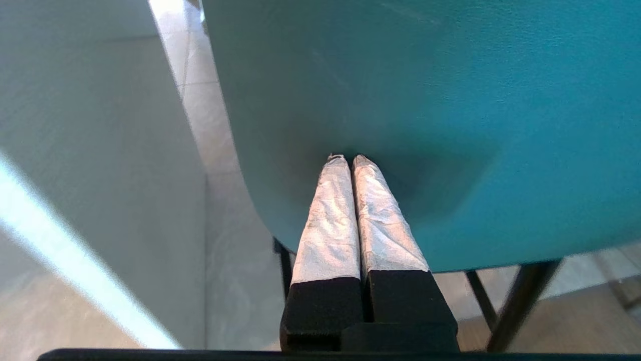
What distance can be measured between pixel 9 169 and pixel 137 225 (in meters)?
0.230

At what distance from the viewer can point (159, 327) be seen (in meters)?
0.474

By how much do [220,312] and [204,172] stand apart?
45.9 cm

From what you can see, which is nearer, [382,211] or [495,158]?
[382,211]

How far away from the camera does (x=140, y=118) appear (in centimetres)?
51.2

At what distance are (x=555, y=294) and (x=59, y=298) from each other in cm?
124.3

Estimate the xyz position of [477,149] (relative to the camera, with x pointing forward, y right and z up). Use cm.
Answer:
(14.2, 6.7, 1.6)

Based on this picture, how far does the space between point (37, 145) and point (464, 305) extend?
2.868 ft

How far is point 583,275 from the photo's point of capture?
34.99 inches

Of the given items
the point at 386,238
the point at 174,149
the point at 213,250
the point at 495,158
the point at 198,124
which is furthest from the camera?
the point at 198,124

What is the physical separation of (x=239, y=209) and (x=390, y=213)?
928 mm

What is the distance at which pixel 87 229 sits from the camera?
32.2 cm

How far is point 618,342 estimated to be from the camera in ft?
2.539

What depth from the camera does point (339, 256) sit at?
0.091 m

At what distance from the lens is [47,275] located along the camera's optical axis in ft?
2.681

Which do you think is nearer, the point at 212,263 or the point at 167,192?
the point at 167,192

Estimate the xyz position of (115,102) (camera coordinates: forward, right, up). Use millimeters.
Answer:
(422, -270, 108)

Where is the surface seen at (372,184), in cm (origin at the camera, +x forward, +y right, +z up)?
(11.7, 1.8, 0.0)

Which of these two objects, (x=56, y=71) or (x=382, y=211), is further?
(x=56, y=71)

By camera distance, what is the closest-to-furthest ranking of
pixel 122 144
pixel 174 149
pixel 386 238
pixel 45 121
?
pixel 386 238 < pixel 45 121 < pixel 122 144 < pixel 174 149

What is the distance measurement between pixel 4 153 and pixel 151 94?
0.404m

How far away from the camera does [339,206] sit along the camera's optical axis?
11.1 centimetres

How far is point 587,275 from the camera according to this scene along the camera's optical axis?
0.892 metres
